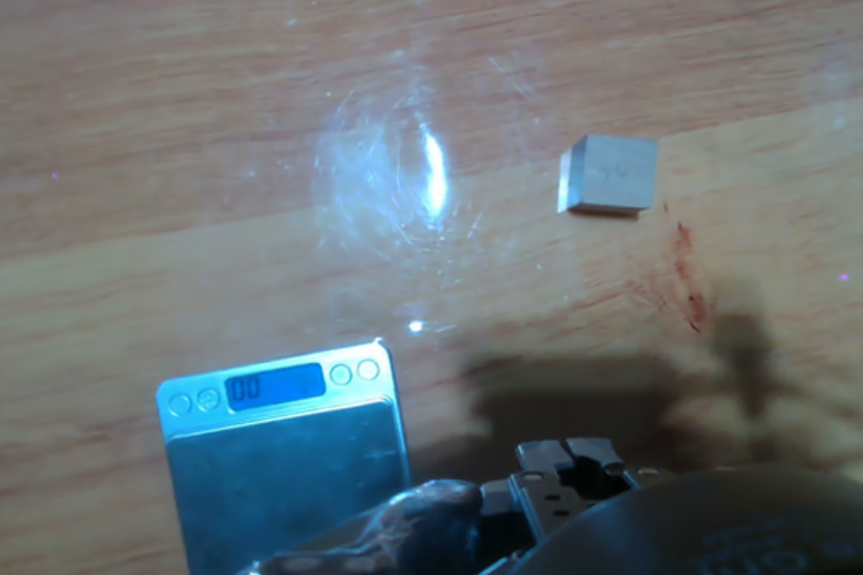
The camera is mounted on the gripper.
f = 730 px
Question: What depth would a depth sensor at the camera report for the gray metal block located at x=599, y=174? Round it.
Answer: It's about 31 cm away.

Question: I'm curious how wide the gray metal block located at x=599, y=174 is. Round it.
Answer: My estimate is 3 cm.

